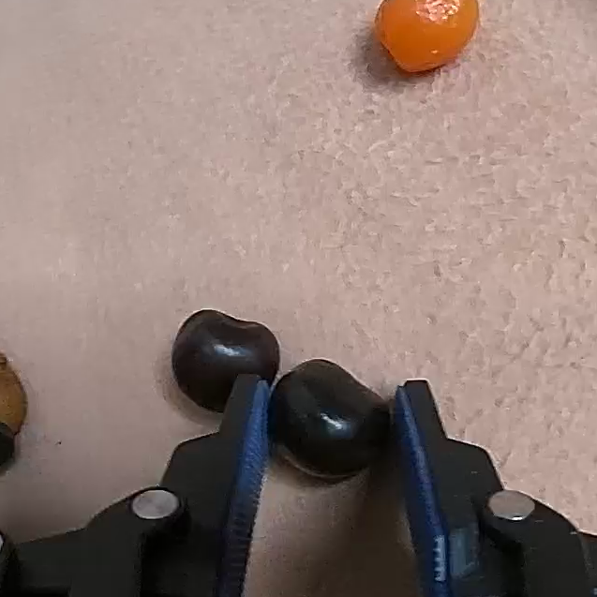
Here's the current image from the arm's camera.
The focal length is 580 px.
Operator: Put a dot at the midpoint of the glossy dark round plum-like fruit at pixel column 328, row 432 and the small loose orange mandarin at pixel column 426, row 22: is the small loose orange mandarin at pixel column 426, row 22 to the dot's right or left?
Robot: right
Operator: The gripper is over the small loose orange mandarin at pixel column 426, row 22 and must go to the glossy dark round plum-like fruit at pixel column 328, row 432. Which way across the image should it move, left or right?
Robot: left
